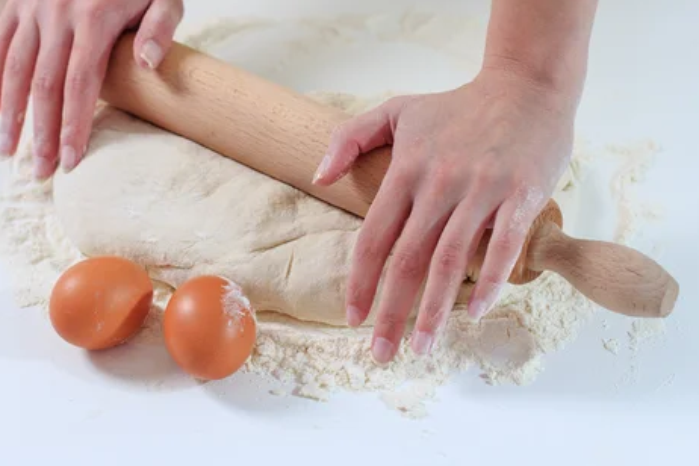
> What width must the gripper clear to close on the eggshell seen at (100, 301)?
About 0.045m
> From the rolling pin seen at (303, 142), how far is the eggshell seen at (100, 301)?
About 0.140m
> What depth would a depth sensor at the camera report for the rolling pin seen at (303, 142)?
About 0.805m
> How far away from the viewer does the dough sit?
About 0.804m
